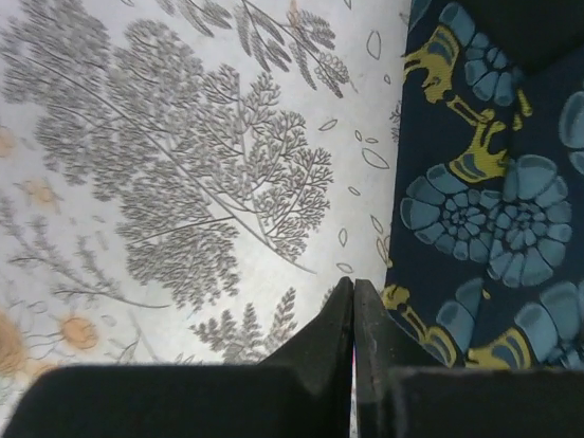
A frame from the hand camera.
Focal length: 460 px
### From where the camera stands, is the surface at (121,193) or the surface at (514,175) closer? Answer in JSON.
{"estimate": "surface at (514,175)"}

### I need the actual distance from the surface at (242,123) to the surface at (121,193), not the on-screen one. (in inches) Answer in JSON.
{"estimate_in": 2.6}

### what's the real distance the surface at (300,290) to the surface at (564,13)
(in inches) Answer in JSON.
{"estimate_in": 5.2}

